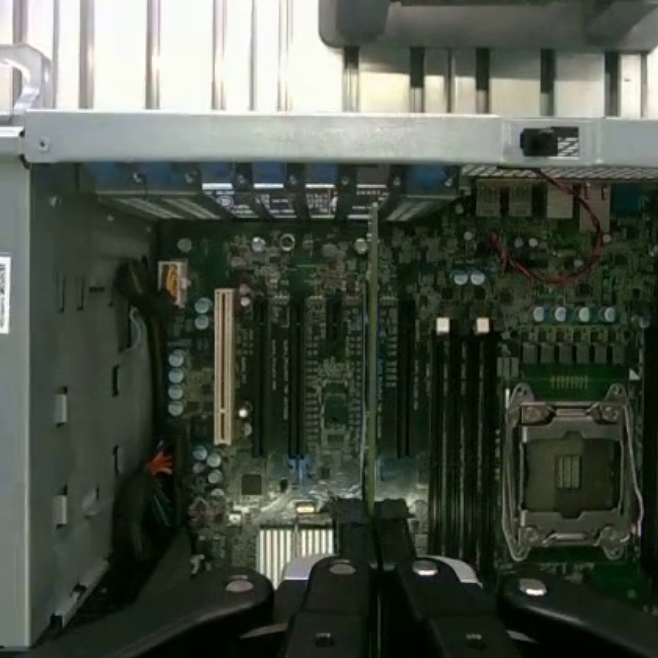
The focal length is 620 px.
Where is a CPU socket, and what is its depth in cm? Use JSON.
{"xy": [571, 489], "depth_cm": 35.3}
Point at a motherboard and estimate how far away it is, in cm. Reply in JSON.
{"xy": [488, 361], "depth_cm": 35.1}
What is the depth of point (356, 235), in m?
0.352
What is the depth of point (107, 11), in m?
0.364
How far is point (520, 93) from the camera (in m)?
0.373
